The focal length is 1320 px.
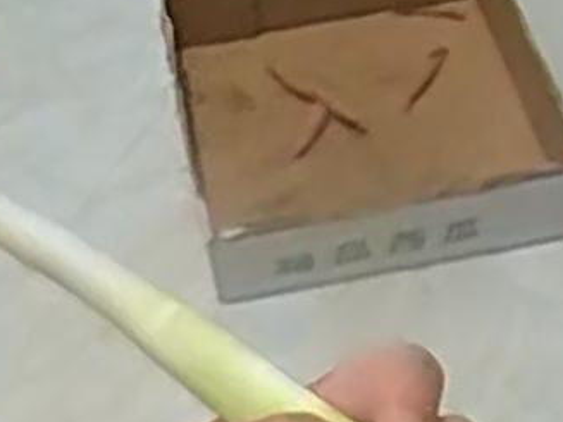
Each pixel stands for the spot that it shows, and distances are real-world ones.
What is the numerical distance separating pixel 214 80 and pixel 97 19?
17.4 cm

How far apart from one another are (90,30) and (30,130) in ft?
0.441

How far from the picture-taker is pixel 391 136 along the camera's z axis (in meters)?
1.230

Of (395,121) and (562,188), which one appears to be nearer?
(562,188)

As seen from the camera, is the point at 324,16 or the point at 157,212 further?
the point at 324,16

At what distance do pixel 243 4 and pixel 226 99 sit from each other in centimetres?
9.8

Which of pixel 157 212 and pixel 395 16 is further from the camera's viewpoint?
pixel 395 16

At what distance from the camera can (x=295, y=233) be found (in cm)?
110.3

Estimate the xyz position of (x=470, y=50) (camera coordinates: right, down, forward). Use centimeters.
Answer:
(18.2, -15.4, 127.0)

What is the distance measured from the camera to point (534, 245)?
1.125 meters

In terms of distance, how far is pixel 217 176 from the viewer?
1244 millimetres

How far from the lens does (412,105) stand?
4.085 feet

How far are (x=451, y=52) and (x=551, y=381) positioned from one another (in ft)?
1.209

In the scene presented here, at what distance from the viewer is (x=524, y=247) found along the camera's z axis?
1.123 m

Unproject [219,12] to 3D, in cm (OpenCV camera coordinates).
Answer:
(-6.1, -19.6, 131.0)

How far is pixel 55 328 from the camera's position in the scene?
44.61 inches

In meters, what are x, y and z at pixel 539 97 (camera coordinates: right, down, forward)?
(0.228, -0.100, 1.168)

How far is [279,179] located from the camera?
1.225 metres

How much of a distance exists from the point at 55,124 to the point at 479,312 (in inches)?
19.18

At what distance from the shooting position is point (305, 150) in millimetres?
1230

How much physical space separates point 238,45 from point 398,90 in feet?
0.575
